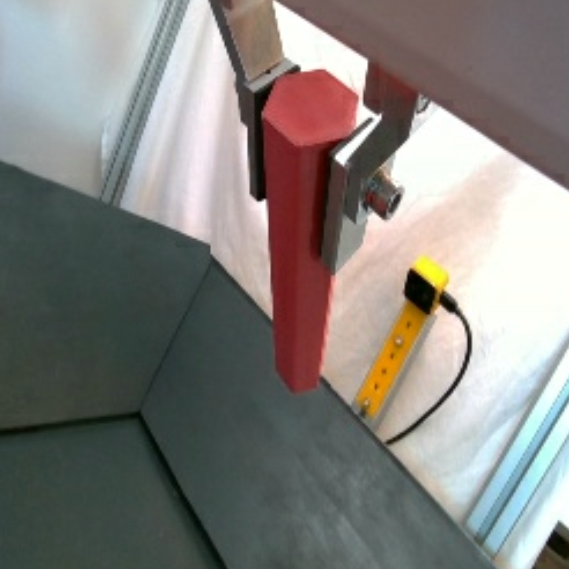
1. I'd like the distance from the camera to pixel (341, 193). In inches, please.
Close to 4.5 in.
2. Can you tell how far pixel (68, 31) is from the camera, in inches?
Maybe 31.7 in.
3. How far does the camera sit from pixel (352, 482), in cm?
Depth: 41.6 cm.
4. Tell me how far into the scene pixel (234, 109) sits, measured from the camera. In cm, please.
Around 75.0 cm.
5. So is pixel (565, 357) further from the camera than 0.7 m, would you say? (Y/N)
N
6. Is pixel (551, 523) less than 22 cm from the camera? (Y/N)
N
